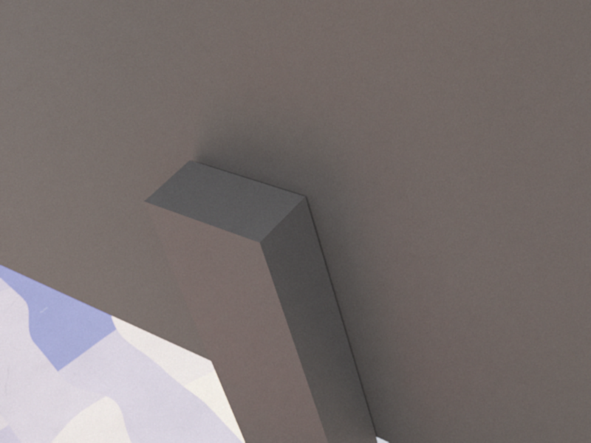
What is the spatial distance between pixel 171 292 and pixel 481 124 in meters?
0.228

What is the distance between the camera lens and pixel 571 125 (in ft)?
0.919

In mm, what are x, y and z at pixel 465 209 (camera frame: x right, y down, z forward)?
(50, -4, 328)

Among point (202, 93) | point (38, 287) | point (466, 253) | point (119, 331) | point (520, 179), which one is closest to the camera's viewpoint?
point (520, 179)

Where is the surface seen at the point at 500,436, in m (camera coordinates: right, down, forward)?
(0.074, 0.077, 0.398)

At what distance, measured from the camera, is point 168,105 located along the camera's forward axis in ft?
1.294

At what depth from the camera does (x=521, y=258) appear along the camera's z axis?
1.070 ft

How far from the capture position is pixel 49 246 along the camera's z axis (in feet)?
1.798

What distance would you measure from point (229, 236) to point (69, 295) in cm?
22.6

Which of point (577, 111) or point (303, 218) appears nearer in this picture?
point (577, 111)

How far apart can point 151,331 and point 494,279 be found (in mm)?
239

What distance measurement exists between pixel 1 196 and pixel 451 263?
0.277 m

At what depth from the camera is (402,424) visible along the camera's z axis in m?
0.438

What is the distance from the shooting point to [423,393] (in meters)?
0.412

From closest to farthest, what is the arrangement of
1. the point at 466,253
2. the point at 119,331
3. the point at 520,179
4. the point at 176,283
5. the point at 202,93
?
the point at 520,179 < the point at 466,253 < the point at 202,93 < the point at 176,283 < the point at 119,331

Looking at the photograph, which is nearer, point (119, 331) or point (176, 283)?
point (176, 283)

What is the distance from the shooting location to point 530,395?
369mm

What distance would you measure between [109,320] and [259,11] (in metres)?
0.486

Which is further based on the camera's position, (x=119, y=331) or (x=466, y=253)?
(x=119, y=331)

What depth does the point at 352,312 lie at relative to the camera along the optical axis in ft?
1.334

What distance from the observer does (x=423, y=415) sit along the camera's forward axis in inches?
16.64

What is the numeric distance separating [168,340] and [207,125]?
0.172 meters

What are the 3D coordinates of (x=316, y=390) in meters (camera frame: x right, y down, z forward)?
(0.008, 0.063, 0.411)
